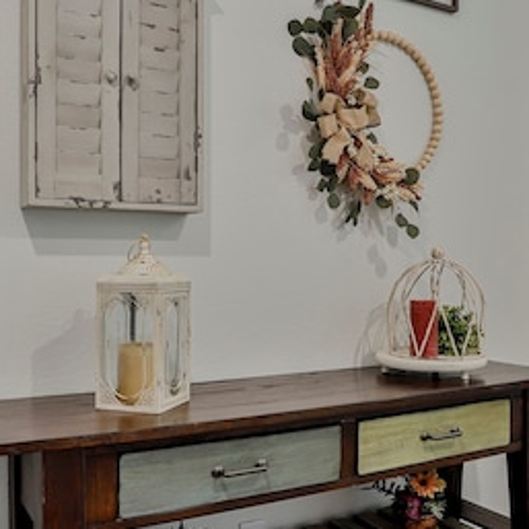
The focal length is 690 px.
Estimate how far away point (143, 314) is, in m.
1.382
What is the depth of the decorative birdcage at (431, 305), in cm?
181.3
